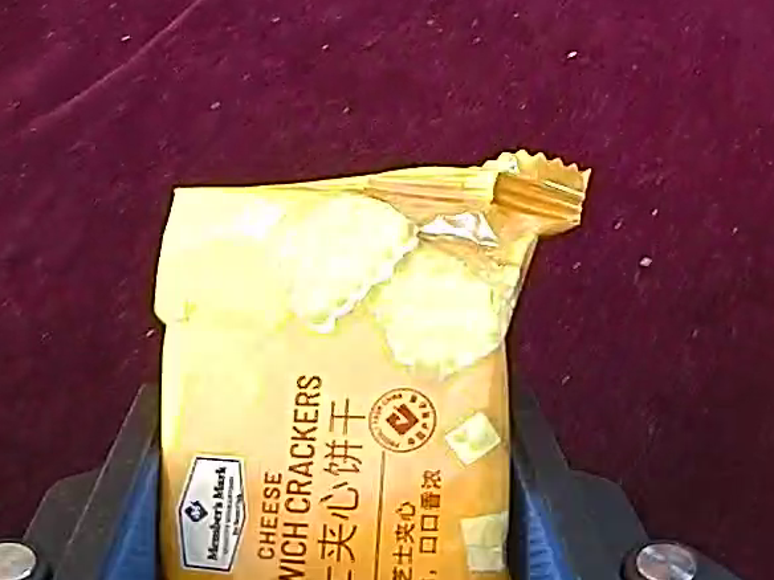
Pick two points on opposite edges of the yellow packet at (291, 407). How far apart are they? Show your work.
Physical size ≈ 4.4 cm
Edges: (161, 408), (507, 406)
Size in pixels = √((507 − 161)² + (408 − 406)²) = 346 px
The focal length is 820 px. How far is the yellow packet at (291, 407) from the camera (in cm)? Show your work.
Distance from the camera = focal length × physical size / size in pixels = 820 × 4.4 / 346 = 10.4 cm
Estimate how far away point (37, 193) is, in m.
0.20
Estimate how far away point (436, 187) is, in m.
0.12
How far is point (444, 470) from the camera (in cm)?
9.3
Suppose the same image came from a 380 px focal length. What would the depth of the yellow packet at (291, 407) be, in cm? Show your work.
Distance from the camera = focal length × physical size / size in pixels = 380 × 4.4 / 346 = 4.8 cm
